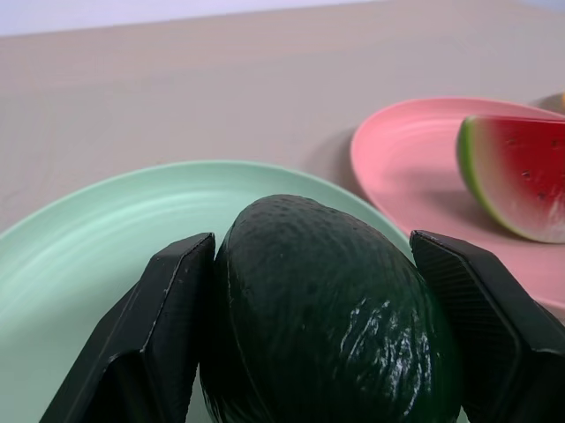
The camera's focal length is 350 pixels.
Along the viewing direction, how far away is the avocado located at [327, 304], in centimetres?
6.4 cm.

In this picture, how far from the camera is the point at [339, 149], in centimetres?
24.2 cm.

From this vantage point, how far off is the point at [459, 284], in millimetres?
74 mm.

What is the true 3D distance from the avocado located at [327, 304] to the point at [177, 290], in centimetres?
2.9 cm.

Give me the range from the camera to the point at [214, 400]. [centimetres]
7.2 cm.

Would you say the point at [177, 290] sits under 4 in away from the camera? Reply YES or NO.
YES.

